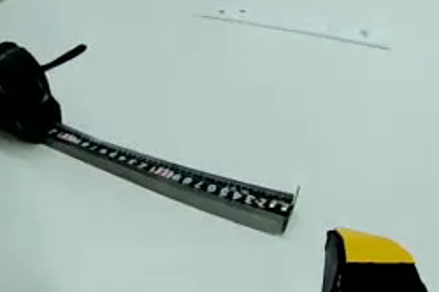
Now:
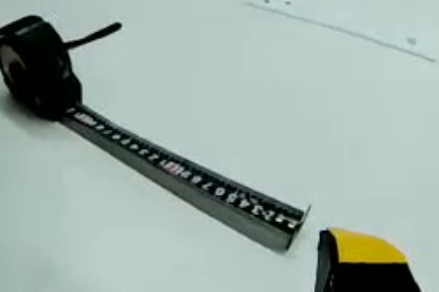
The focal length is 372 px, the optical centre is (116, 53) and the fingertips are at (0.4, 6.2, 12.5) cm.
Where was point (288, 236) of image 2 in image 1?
[282, 219]
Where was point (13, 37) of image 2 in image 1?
out of view
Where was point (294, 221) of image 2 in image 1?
[286, 204]
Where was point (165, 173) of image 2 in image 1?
[156, 178]
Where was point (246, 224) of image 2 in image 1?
[240, 213]
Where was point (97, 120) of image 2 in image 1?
[81, 138]
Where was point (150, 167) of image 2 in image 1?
[139, 176]
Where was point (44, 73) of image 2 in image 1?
[25, 97]
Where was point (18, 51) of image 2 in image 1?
out of view
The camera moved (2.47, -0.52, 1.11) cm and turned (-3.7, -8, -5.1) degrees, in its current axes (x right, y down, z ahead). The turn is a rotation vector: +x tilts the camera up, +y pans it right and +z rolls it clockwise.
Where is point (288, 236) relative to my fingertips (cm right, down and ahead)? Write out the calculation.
In image 1: (282, 219)
Lens distortion: too large to triangulate
Depth by eye ≈ 18.9 cm
Right of the camera ≈ 10.5 cm
Down from the camera ≈ 11.1 cm
From the fingertips = (right, down, depth) − fingertips = (10.5, 11.1, 18.9) − (0.4, 6.2, 12.5) = (10.1, 4.9, 6.4) cm
Between the fingers? no
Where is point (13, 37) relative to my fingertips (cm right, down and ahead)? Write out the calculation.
In image 1: out of view, so can't triangulate
Depth by eye ≈ 32.5 cm
Right of the camera ≈ -9.3 cm
Down from the camera ≈ -1.4 cm
From the fingertips = (right, down, depth) − fingertips = (-9.3, -1.4, 32.5) − (0.4, 6.2, 12.5) = (-9.7, -7.6, 20.0) cm
Between the fingers? no
